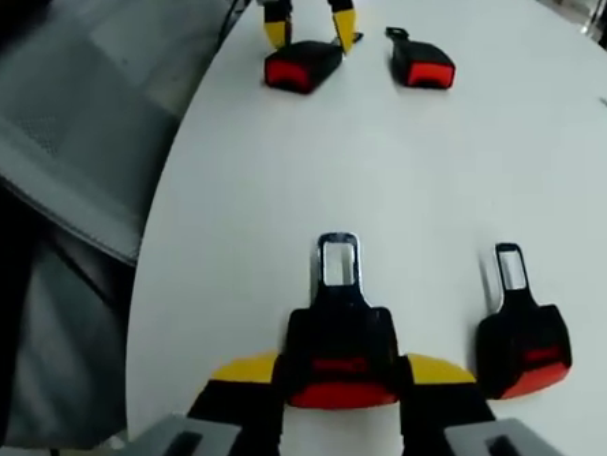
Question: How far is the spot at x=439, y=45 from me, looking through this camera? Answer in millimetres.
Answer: Approximately 284 millimetres.

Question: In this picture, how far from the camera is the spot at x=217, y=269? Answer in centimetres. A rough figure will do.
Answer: Somewhere near 16 centimetres.

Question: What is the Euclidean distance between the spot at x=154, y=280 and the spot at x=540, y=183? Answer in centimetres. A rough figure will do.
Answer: It comes to 29 centimetres.

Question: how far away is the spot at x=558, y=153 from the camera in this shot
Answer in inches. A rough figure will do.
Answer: 7 inches or so.

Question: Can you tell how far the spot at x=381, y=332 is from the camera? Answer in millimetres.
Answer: Depth: 117 millimetres.

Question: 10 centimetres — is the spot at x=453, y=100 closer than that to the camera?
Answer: no

